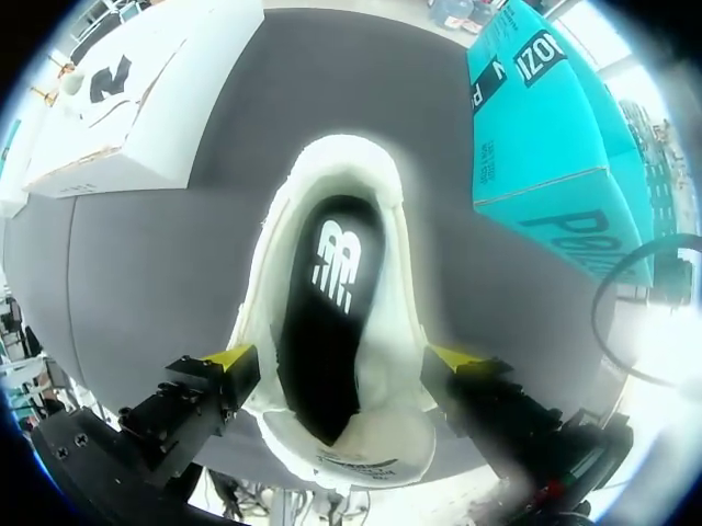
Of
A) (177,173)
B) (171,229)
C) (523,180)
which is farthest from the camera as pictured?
(171,229)

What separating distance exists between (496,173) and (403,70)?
0.540 ft

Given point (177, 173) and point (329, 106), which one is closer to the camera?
point (177, 173)

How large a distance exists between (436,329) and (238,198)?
0.222 meters

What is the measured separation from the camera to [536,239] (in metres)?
0.207

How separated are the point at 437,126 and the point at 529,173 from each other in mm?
119

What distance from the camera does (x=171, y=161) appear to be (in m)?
0.143

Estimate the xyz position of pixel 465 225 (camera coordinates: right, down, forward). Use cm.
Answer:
(12.2, -3.9, 20.8)

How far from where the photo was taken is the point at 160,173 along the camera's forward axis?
13.4cm

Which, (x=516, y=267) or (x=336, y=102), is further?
(x=516, y=267)

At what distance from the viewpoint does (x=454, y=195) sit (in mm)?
206

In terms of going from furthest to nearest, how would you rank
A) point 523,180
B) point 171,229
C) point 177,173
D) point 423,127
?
point 423,127
point 171,229
point 177,173
point 523,180

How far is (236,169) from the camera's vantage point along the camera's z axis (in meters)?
0.184

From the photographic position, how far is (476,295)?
0.696 ft

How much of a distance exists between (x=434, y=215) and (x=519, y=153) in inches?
3.99

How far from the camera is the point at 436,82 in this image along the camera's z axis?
0.656 ft

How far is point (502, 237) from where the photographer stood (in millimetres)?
214

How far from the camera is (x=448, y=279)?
208 millimetres

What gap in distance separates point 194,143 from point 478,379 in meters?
0.271

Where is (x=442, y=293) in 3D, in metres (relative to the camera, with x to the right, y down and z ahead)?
(0.095, 0.028, 0.208)

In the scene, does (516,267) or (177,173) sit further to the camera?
(516,267)

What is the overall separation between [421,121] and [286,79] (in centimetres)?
15.1

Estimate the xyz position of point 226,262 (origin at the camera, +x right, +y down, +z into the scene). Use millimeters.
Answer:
(-104, -2, 186)
